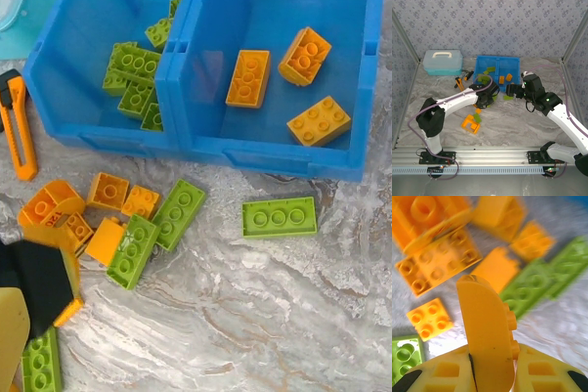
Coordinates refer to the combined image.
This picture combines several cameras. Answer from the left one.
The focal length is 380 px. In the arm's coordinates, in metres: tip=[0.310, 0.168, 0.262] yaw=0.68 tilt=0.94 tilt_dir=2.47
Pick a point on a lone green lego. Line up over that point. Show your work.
Lone green lego: at (278, 215)
Spot straight below the gripper: (304, 334)
Gap right in the picture ≈ -0.010 m
Gap up in the picture ≈ 0.096 m
Picture right, in the arm's axes = (cos(yaw), sin(yaw)) = (cos(0.68), sin(0.68)) = (0.778, 0.629)
Picture up, in the arm's axes = (-sin(yaw), cos(yaw)) = (-0.629, 0.778)
Move = gap right × picture right + gap up × picture up = -0.010 × (0.778, 0.629) + 0.096 × (-0.629, 0.778) = (-0.068, 0.068) m
New position = tip + move = (0.310, 0.168) + (-0.068, 0.068) = (0.242, 0.236) m
Length of the move = √((-0.068)² + 0.068²) = 0.096 m
Lined up before moving (within 0.02 m)? 0.096 ≥ 0.02, so no
